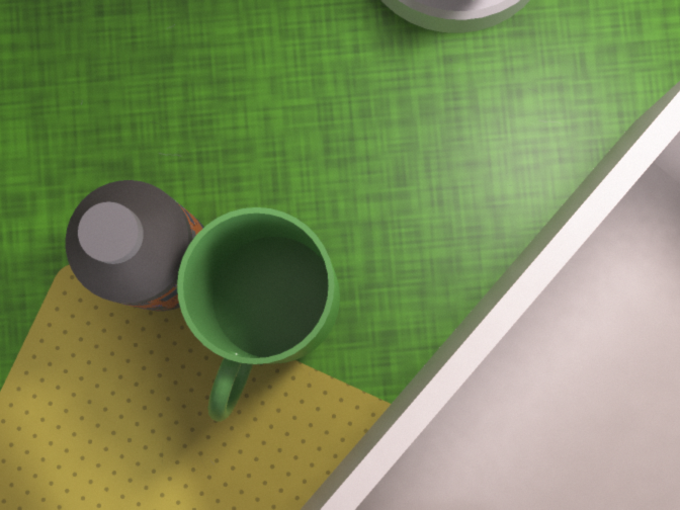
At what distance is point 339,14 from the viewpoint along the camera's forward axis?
2.274 feet

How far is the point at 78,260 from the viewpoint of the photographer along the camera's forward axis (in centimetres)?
57.4

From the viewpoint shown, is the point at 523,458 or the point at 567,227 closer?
the point at 567,227

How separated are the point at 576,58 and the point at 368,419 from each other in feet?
0.865

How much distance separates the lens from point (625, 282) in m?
0.668

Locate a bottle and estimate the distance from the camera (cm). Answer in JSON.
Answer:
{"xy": [131, 244], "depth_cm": 54.1}

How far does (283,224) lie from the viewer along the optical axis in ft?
1.963

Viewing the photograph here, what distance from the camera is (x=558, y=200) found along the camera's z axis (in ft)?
2.224

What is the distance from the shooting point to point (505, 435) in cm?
66.1

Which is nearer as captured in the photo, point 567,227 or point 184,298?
point 567,227

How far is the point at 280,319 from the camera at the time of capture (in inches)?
26.40

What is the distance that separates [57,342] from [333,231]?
0.185 meters

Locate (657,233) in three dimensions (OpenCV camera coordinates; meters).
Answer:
(0.198, -0.014, 0.671)

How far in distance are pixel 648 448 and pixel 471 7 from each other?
0.290 meters

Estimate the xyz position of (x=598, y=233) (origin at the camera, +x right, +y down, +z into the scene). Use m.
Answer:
(0.161, -0.014, 0.672)

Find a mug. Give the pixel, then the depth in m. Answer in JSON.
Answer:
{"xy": [256, 295], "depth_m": 0.672}

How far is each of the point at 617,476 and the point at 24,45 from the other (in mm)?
461

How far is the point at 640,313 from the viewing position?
666mm

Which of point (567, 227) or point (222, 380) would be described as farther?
point (222, 380)
